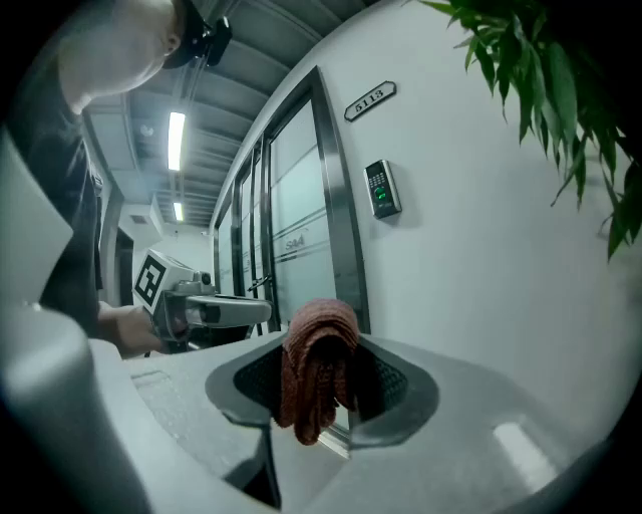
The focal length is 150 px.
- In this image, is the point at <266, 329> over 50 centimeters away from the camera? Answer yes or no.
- yes
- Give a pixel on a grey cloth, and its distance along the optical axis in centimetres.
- I can't see the grey cloth here.
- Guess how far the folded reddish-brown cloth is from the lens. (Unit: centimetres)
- 7 centimeters
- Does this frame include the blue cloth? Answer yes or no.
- no
